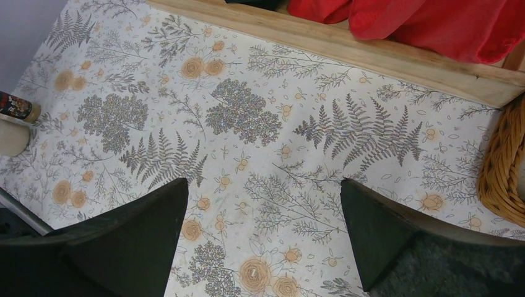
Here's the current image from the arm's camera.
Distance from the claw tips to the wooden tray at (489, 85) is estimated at 282 millimetres.
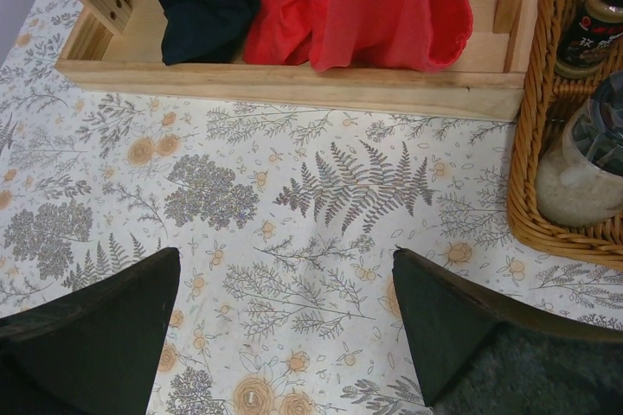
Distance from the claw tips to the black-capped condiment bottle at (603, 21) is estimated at 306 millimetres.
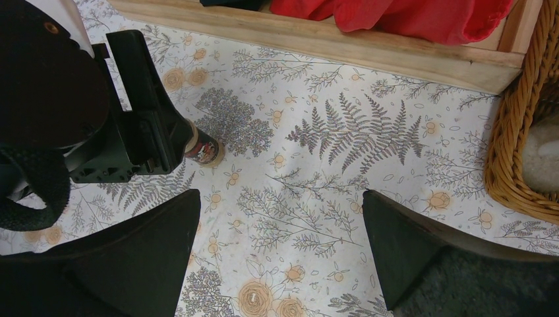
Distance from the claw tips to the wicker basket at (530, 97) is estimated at 249 millimetres.
